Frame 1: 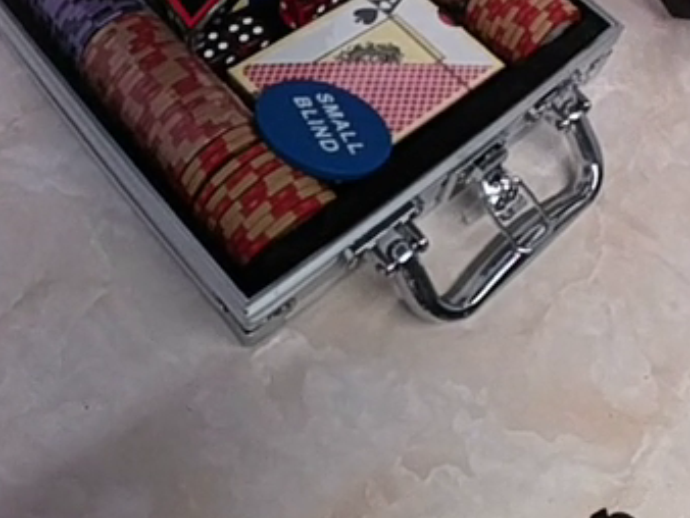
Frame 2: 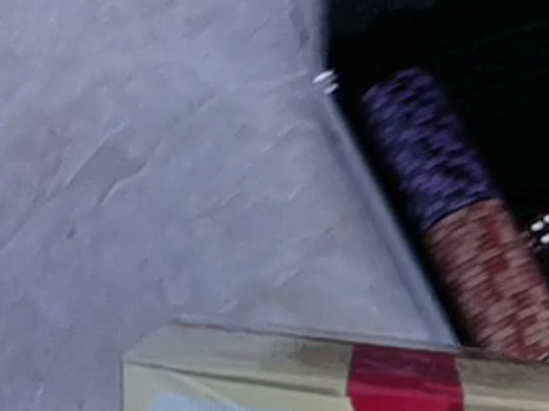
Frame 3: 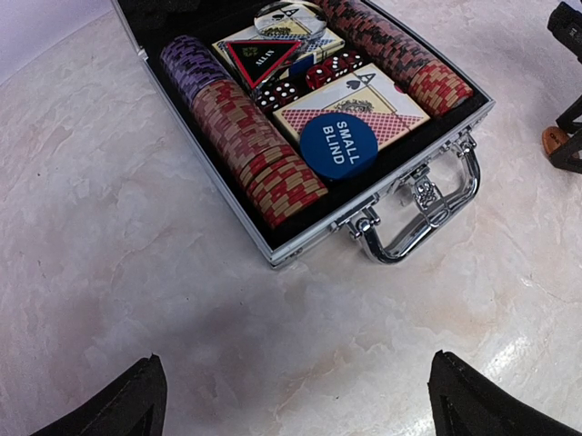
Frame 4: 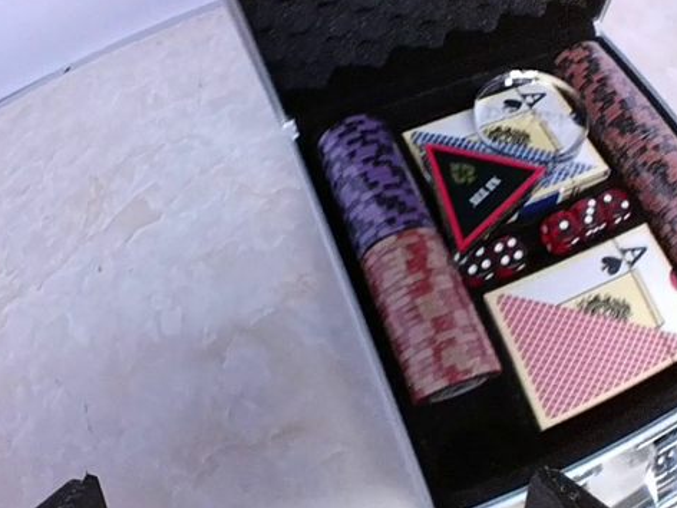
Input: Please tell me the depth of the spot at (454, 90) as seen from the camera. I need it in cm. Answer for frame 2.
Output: 30.7 cm
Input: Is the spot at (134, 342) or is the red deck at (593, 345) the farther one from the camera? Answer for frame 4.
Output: The spot at (134, 342)
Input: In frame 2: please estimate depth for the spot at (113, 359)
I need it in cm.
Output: 31.0 cm
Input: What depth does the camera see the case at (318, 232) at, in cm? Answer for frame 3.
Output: 17.1 cm
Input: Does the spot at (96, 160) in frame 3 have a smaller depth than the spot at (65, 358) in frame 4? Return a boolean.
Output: True
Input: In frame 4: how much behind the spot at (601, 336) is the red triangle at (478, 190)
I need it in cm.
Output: 3.1 cm
